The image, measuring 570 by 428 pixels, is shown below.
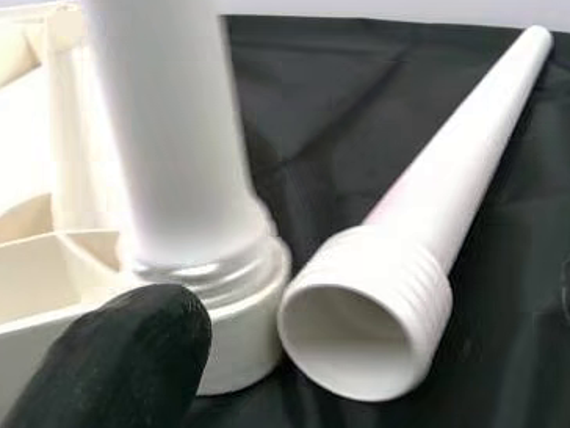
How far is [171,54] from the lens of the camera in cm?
17.1

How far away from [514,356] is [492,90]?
0.210 meters

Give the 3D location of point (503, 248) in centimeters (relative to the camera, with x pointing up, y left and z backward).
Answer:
(-1.5, -9.2, -26.1)

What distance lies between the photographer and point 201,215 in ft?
0.645

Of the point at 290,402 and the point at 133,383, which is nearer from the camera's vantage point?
the point at 133,383

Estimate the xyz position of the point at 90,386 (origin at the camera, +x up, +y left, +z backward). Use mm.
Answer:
(-19, 21, -71)

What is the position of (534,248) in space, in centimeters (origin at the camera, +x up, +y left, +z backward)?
(-1.5, -10.6, -26.1)

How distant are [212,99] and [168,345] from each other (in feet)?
0.355

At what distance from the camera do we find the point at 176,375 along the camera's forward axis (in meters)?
0.088

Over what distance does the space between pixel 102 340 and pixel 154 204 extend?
0.118 m

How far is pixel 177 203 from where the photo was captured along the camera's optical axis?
192mm

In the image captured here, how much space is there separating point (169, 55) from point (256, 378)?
0.103 m

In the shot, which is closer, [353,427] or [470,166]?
[353,427]

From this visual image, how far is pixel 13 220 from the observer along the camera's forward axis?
0.260 m

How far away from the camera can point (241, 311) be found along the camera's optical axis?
197 millimetres

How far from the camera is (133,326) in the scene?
0.270 feet

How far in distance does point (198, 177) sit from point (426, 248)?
0.078 metres

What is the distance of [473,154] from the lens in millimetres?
288

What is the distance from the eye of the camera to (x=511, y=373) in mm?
192

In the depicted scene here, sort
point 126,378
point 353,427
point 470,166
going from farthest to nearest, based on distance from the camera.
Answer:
1. point 470,166
2. point 353,427
3. point 126,378

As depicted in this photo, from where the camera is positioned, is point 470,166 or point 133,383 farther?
point 470,166

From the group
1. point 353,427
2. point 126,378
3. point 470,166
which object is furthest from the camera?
point 470,166

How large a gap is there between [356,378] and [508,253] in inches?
3.94
